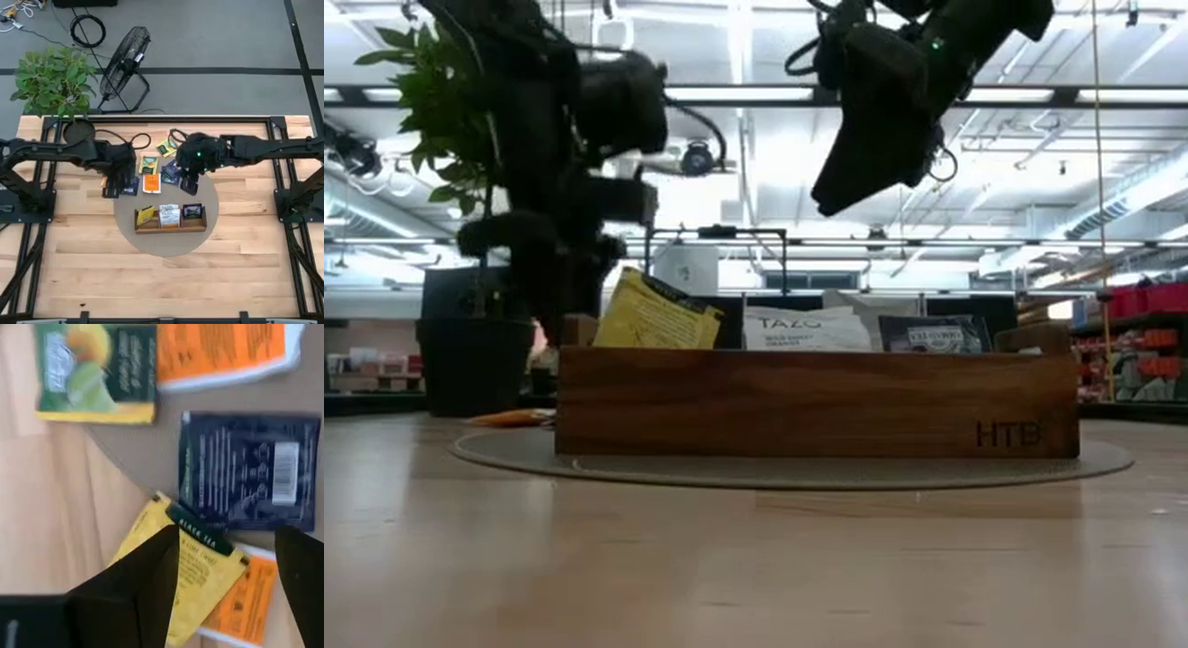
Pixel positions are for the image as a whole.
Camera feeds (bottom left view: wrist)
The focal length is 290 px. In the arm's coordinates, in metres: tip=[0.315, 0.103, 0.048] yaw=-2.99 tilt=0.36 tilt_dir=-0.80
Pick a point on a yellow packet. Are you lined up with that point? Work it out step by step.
Yellow packet: pixel (188, 569)
Spot straight below the gripper: (241, 517)
Error right in the picture ≈ -0.029 m
Error up in the picture ≈ -0.030 m
Picture right, in the arm's axes = (cos(yaw), sin(yaw)) = (cos(-2.99), sin(-2.99)) = (-0.989, -0.151)
Picture up, in the arm's axes = (-sin(yaw), cos(yaw)) = (0.151, -0.989)
Move = error right × picture right + error up × picture up = -0.029 × (-0.989, -0.151) + (-0.030) × (0.151, -0.989) = (0.024, 0.034) m
Goal = tip + move = (0.315, 0.103) + (0.024, 0.034) = (0.339, 0.137) m
Length of the move = √(0.024² + 0.034²) = 0.042 m
Lined up (within 0.02 m)? 0.042 ≥ 0.02, so no
